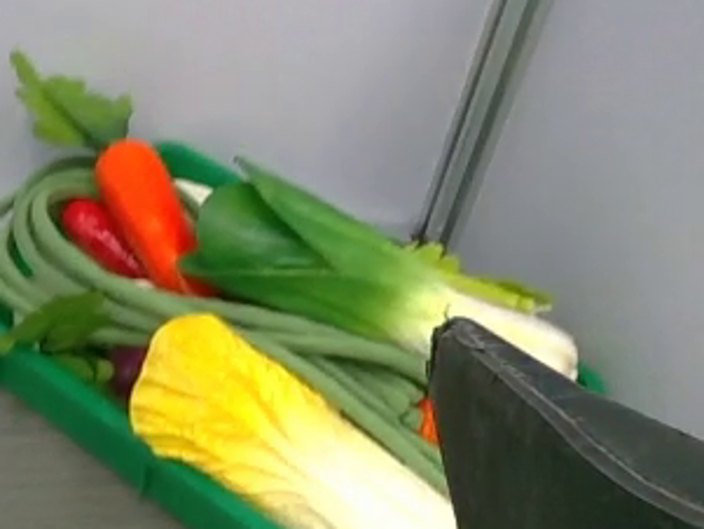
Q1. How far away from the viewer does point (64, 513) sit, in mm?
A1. It's about 516 mm away.

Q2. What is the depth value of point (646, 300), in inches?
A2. The camera is 22 in from point (646, 300).

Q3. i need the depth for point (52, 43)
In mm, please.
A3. 622 mm or so.

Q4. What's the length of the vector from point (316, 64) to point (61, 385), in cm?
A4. Roughly 32 cm in a straight line.

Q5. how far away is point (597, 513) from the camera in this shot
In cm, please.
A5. It's about 9 cm away.

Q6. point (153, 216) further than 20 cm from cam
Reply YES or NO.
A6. YES

